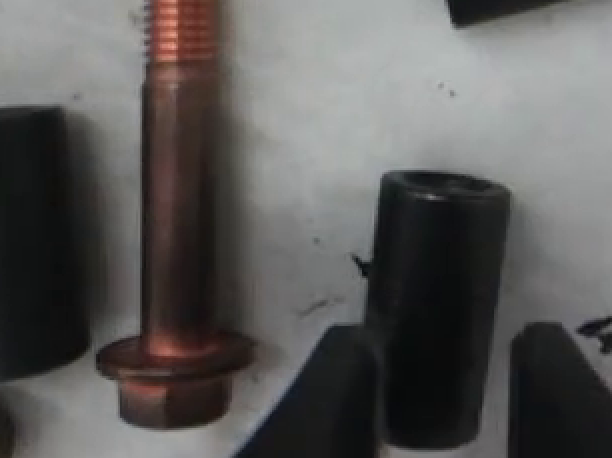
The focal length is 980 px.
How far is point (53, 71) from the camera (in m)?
0.138
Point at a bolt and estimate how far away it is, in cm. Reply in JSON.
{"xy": [173, 121], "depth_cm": 13.1}
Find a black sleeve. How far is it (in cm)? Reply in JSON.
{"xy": [439, 289], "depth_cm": 12.5}
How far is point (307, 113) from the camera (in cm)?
14.1
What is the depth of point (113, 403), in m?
0.145
